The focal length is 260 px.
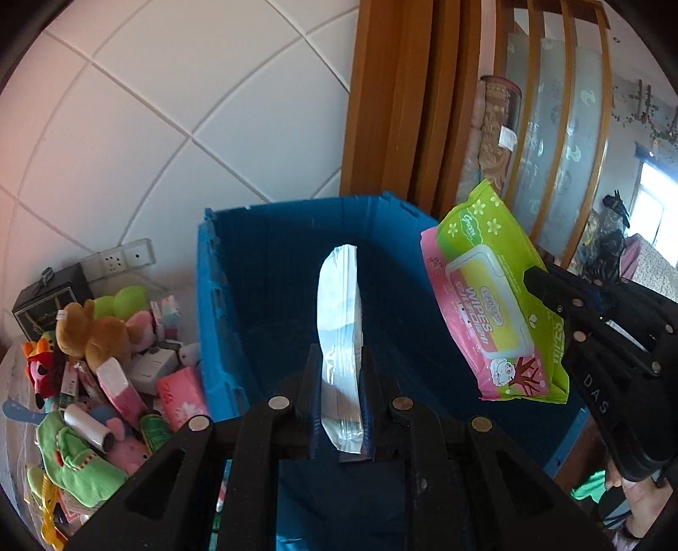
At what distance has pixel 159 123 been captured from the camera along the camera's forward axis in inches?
16.80

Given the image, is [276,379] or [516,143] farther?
[516,143]

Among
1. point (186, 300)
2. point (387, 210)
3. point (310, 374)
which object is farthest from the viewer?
point (186, 300)

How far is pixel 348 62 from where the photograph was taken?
0.556 metres

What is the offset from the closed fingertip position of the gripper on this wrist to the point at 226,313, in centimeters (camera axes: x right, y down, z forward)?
(-9.7, -1.1, 8.1)

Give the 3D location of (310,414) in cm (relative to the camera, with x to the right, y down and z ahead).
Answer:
(-0.8, 4.0, 7.4)

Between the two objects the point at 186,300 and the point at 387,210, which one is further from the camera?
the point at 186,300

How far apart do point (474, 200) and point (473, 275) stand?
4.7 cm

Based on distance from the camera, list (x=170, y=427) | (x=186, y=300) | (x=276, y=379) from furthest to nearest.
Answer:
(x=186, y=300), (x=276, y=379), (x=170, y=427)

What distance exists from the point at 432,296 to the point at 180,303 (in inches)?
24.57

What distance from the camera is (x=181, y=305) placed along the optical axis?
0.614 m

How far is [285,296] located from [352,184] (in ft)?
1.216

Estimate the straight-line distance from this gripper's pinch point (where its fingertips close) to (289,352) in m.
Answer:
0.437

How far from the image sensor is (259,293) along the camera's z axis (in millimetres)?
545

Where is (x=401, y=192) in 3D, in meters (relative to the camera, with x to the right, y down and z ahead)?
(0.200, -0.294, 0.761)

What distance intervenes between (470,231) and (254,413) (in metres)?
0.147

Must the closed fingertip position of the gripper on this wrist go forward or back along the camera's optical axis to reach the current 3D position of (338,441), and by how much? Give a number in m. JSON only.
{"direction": "back", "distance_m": 0.032}

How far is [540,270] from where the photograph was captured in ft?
0.334

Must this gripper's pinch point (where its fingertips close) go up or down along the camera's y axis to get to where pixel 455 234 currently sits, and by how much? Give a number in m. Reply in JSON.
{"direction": "up", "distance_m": 0.068}

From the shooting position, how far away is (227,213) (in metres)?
0.432

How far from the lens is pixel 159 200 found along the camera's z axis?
53.6cm

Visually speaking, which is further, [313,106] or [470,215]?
[313,106]

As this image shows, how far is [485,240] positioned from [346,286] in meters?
0.089

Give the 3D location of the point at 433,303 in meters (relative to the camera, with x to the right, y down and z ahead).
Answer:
(0.180, 0.032, 0.467)

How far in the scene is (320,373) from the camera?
10.1 centimetres

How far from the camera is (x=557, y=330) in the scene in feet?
0.362

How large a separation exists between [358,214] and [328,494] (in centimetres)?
54.4
